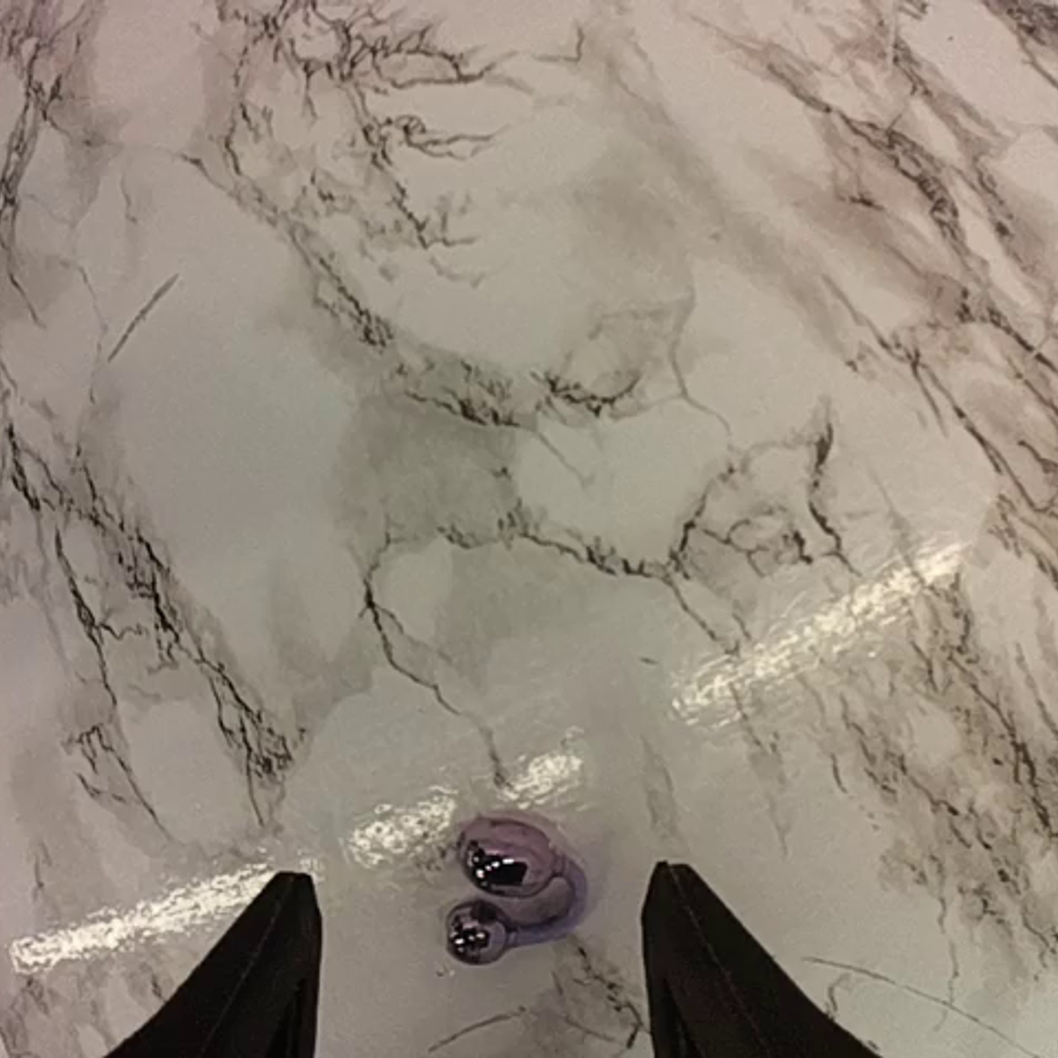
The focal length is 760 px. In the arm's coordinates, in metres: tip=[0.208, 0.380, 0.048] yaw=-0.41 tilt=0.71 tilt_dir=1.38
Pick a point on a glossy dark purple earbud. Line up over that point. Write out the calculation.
Glossy dark purple earbud: at (512, 860)
Going straight down, the gripper lands at: (523, 856)
Offset right in the picture: about -0.002 m
Offset up in the picture: about -0.001 m
Picture right, in the arm's axes = (cos(yaw), sin(yaw)) = (cos(-0.41), sin(-0.41)) = (0.917, -0.399)
Picture up, in the arm's axes = (-sin(yaw), cos(yaw)) = (0.399, 0.917)
Move = offset right * picture right + offset up * picture up = -0.002 * (0.917, -0.399) + (-0.001) * (0.399, 0.917) = (-0.002, 0.000) m
Target = tip + move = (0.208, 0.380) + (-0.002, 0.000) = (0.206, 0.380) m
Length of the move = sqrt((-0.002)^2 + 0.000^2) = 0.002 m
Already lined up (within 0.02 m)? 0.002 < 0.02, so yes
